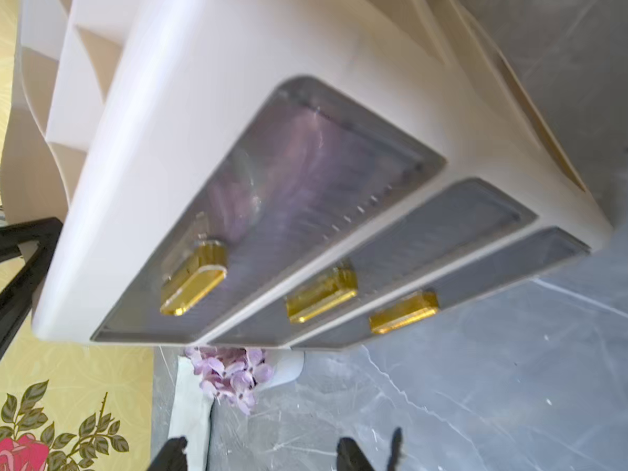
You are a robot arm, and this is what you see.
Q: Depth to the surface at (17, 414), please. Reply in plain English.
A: Approximately 54.7 centimetres.
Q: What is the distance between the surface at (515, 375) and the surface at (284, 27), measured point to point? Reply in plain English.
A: Roughly 25.2 centimetres.
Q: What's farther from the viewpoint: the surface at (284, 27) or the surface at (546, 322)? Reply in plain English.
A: The surface at (546, 322) is further.
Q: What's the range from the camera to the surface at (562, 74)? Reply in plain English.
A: Looks like 27.0 centimetres.
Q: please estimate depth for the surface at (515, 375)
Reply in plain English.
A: Roughly 24.9 centimetres from the viewpoint.
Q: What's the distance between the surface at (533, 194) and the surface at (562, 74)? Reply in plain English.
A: My estimate is 16.1 centimetres.
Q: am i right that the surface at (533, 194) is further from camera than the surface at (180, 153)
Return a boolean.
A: true
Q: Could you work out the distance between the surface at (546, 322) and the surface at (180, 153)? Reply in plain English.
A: Around 24.5 centimetres, point to point.
